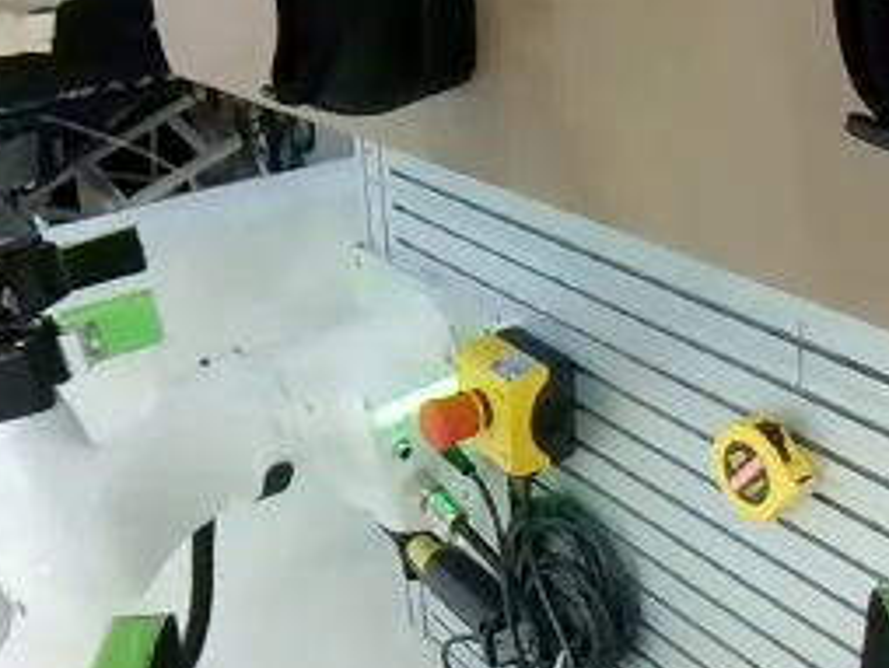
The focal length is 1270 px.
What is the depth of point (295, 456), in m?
0.95
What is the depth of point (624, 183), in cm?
55.4
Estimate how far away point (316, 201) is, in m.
2.22
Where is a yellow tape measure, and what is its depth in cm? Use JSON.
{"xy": [764, 470], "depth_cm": 70.6}
